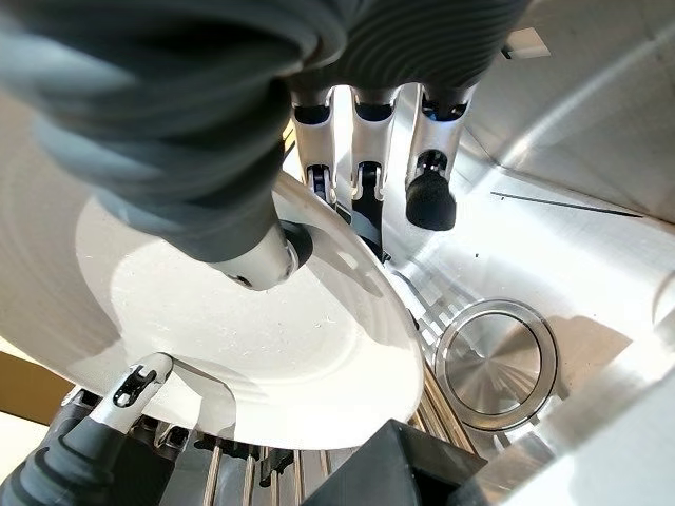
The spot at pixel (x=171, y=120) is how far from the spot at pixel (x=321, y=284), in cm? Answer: approx 10.3 cm
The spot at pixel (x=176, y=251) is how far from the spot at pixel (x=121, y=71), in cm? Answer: approx 12.2 cm
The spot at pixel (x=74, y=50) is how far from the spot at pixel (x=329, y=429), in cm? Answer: approx 20.9 cm
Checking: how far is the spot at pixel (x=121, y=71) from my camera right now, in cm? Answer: Approximately 4.1 cm.
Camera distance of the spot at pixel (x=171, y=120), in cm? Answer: 4.6 cm from the camera.
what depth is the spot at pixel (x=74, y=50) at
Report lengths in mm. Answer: The depth is 39 mm.
